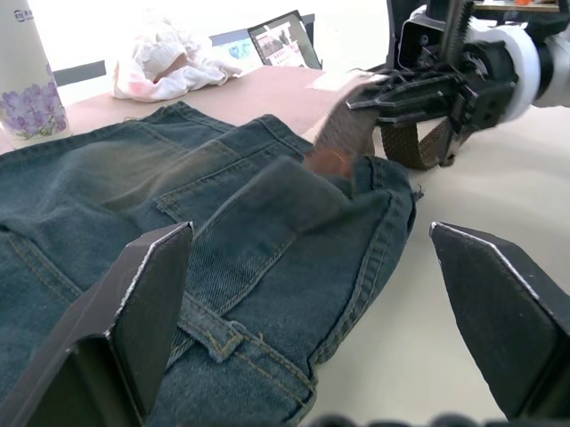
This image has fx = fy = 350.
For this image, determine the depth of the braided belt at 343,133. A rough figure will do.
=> about 10 in
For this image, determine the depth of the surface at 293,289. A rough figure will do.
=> about 8 in
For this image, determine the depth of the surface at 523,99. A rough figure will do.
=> about 9 in
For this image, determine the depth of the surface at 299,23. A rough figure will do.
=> about 42 in
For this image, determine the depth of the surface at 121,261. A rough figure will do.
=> about 3 in
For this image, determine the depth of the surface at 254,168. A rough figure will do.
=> about 12 in
